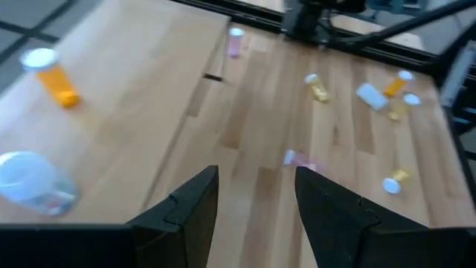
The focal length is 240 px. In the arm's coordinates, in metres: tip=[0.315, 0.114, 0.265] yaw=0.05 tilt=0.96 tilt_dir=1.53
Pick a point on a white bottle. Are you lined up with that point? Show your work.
White bottle: at (37, 187)
Spot straight below the gripper: (222, 261)
Gap right in the picture ≈ -0.146 m
Gap up in the picture ≈ 0.020 m
Picture right, in the arm's axes = (cos(yaw), sin(yaw)) = (cos(0.05), sin(0.05)) = (0.999, 0.050)
Picture up, in the arm's axes = (-sin(yaw), cos(yaw)) = (-0.050, 0.999)
Move = gap right × picture right + gap up × picture up = -0.146 × (0.999, 0.050) + 0.020 × (-0.050, 0.999) = (-0.147, 0.013) m
New position = tip + move = (0.315, 0.114) + (-0.147, 0.013) = (0.168, 0.127) m
Length of the move = √((-0.147)² + 0.013²) = 0.148 m
Lined up (within 0.02 m)? 0.148 ≥ 0.02, so no
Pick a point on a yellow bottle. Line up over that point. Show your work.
Yellow bottle: at (39, 59)
Spot straight below the gripper: (222, 261)
Gap right in the picture ≈ -0.189 m
Gap up in the picture ≈ 0.136 m
Picture right, in the arm's axes = (cos(yaw), sin(yaw)) = (cos(0.05), sin(0.05)) = (0.999, 0.050)
Picture up, in the arm's axes = (-sin(yaw), cos(yaw)) = (-0.050, 0.999)
Move = gap right × picture right + gap up × picture up = -0.189 × (0.999, 0.050) + 0.136 × (-0.050, 0.999) = (-0.196, 0.126) m
New position = tip + move = (0.315, 0.114) + (-0.196, 0.126) = (0.119, 0.240) m
Length of the move = √((-0.196)² + 0.126²) = 0.233 m
Lined up before moving (within 0.02 m)? 0.233 ≥ 0.02, so no
